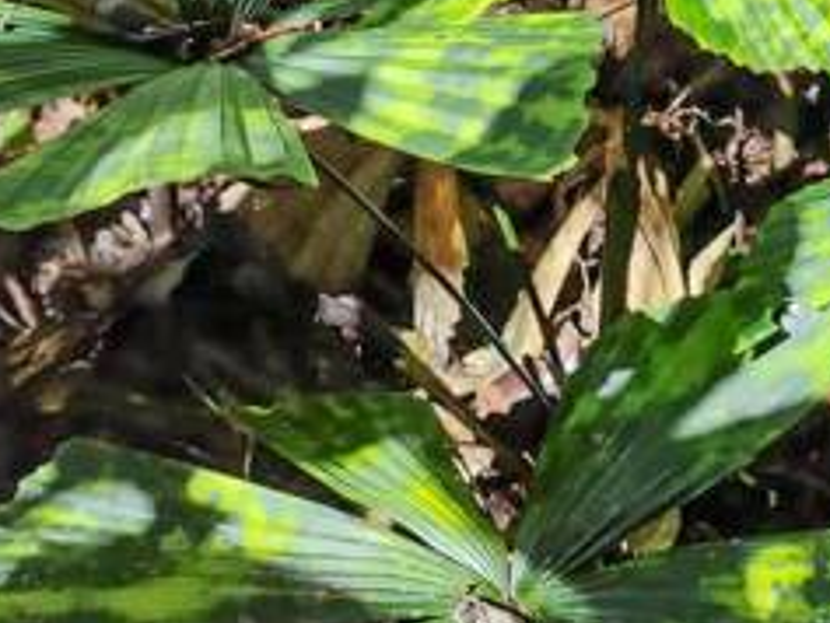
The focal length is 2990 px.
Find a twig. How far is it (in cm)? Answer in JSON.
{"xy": [436, 278], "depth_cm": 138.5}
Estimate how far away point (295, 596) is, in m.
1.161
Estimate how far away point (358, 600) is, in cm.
117.4
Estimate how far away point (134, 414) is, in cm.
154.2
